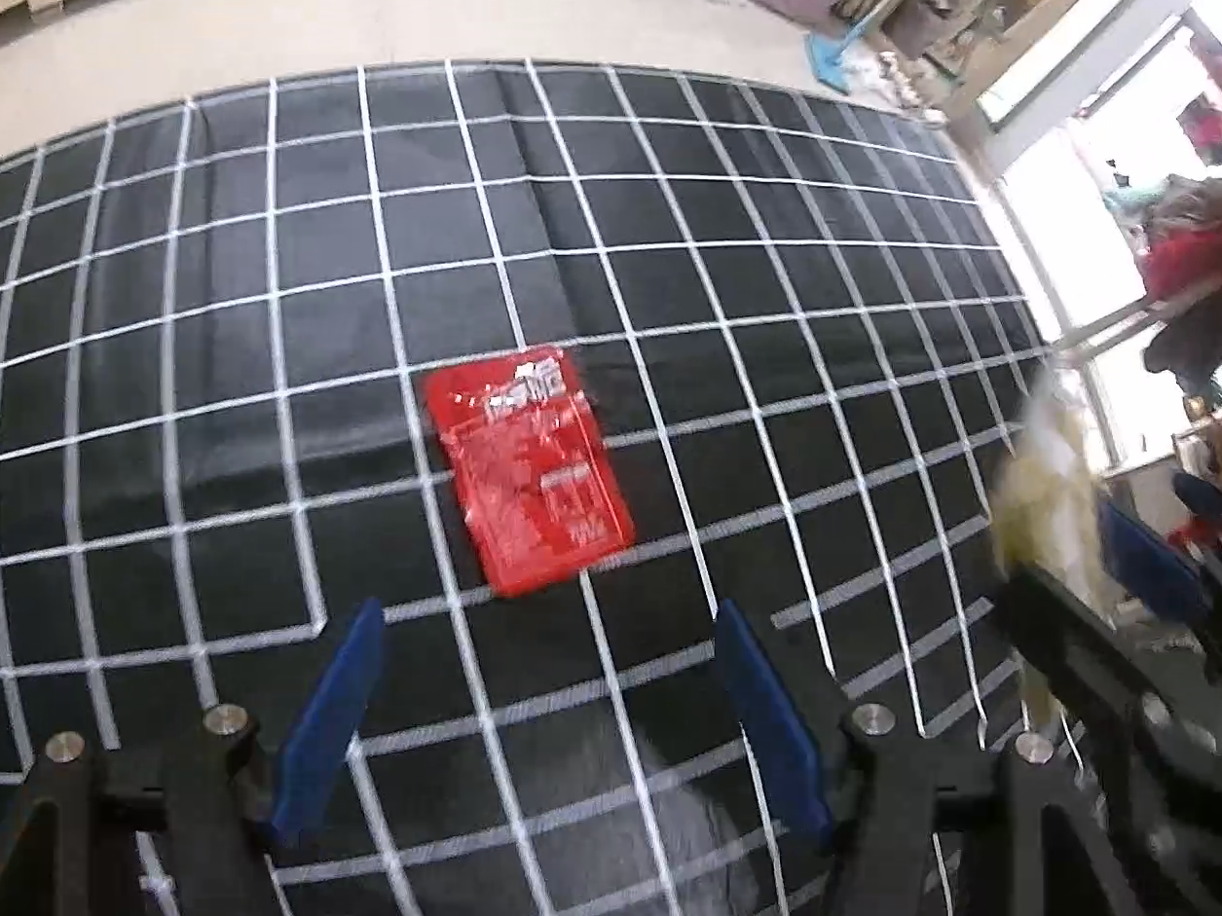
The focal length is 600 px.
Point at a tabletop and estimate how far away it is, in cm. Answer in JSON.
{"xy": [148, 374], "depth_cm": 21.0}
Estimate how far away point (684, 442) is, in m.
0.254
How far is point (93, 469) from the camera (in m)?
0.193
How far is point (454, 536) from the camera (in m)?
0.221
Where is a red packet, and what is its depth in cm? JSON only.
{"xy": [533, 471], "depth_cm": 22.9}
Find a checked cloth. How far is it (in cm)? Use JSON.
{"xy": [148, 296], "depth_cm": 21.9}
